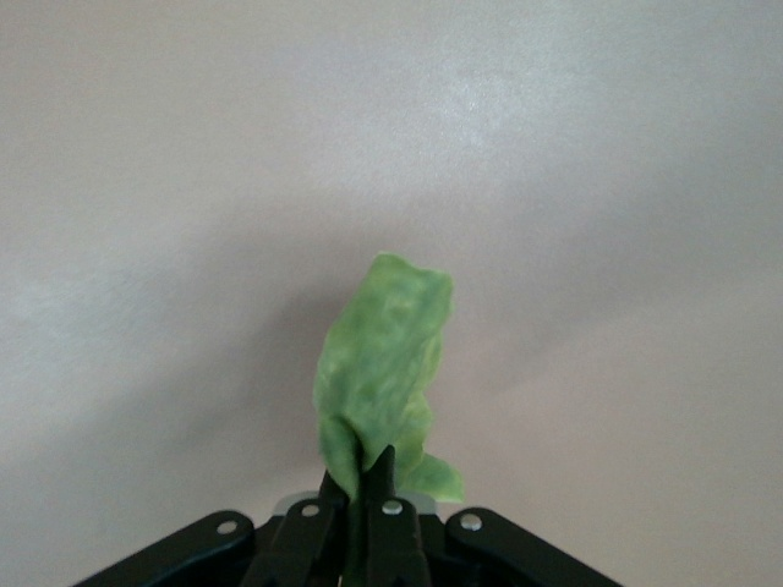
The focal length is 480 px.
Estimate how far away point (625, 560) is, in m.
0.295
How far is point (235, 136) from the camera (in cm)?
23.4
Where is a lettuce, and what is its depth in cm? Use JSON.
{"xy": [387, 355], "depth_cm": 15.0}
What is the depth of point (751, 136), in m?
0.243
